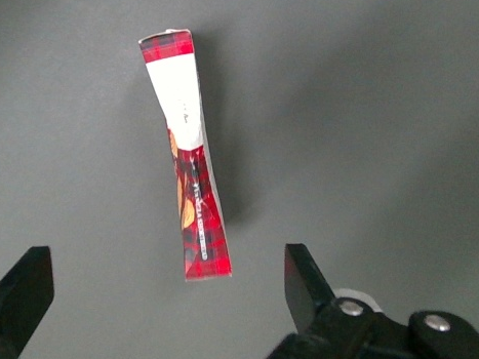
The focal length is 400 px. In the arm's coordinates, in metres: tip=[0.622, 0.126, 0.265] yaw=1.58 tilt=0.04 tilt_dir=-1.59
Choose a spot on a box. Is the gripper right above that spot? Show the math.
Box: pixel (190, 189)
Where the gripper would land: (185, 156)
Error right in the image ≈ 0.003 m
Error up in the image ≈ -0.028 m
Image right, in the arm's axes = (cos(yaw), sin(yaw)) = (cos(1.58), sin(1.58)) = (-0.009, 1.000)
Image up, in the arm's axes = (-sin(yaw), cos(yaw)) = (-1.000, -0.009)
Move = error right * image right + error up * image up = 0.003 * (-0.009, 1.000) + (-0.028) * (-1.000, -0.009) = (0.028, 0.003) m
Target = tip + move = (0.622, 0.126) + (0.028, 0.003) = (0.650, 0.129) m
Length of the move = sqrt(0.028^2 + 0.003^2) = 0.028 m
Lined up (within 0.02 m)? 0.028 >= 0.02, so no
